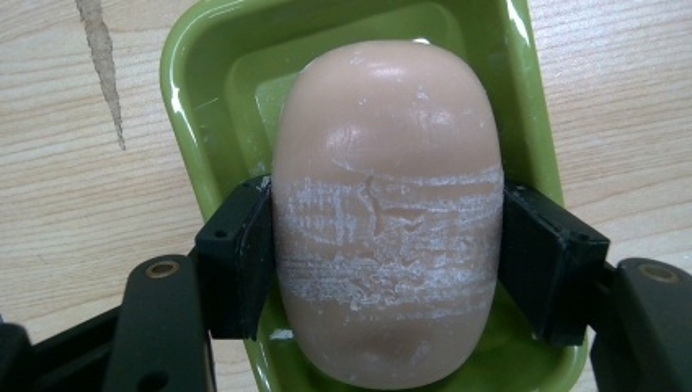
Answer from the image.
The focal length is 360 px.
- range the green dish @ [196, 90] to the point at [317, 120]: 0.042 m
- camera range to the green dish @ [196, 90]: 0.094 m
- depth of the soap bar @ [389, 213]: 0.070 m
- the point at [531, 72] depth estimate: 0.082 m
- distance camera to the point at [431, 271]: 0.072 m
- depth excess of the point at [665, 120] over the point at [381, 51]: 0.044 m
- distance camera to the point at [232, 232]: 0.068 m
